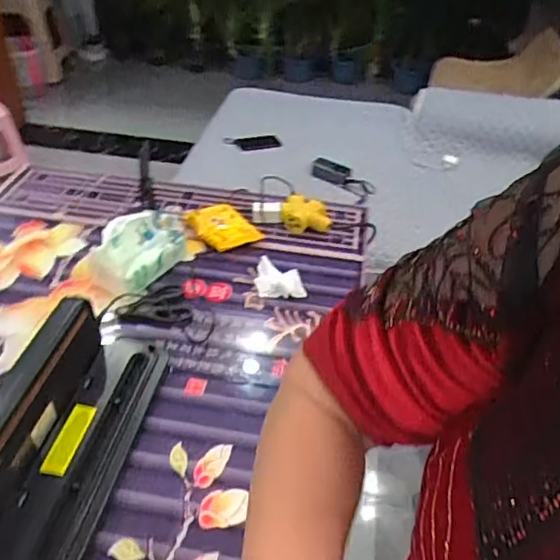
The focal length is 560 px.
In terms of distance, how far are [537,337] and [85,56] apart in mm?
2572

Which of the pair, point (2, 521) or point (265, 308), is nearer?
point (2, 521)

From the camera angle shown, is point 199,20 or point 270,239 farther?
point 199,20

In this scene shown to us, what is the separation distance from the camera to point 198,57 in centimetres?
234.2

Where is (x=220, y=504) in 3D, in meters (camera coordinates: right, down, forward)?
(-0.071, 0.270, 0.673)

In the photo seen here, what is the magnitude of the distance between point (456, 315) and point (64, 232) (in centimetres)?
91.5

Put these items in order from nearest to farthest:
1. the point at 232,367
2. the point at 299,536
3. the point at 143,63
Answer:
the point at 299,536 → the point at 232,367 → the point at 143,63

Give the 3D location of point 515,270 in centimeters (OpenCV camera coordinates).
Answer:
(10.4, -0.4, 24.8)

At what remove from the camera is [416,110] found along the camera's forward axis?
6.802ft

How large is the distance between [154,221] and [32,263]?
0.239m

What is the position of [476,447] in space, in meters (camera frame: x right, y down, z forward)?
(0.090, 0.077, 0.257)

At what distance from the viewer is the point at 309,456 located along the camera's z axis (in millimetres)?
330

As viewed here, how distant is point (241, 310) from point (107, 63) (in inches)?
78.16

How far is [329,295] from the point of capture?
38.21 inches

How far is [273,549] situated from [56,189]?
0.979m

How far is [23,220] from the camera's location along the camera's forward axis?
1.041m

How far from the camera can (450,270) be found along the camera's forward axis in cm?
28.0

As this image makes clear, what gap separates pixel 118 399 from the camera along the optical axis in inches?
30.56

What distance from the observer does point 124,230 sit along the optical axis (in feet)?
2.973

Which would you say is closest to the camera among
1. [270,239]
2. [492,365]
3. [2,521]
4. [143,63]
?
[492,365]

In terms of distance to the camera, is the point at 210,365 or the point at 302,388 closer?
the point at 302,388

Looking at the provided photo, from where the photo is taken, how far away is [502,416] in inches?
9.78

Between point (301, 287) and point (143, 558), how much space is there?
487mm
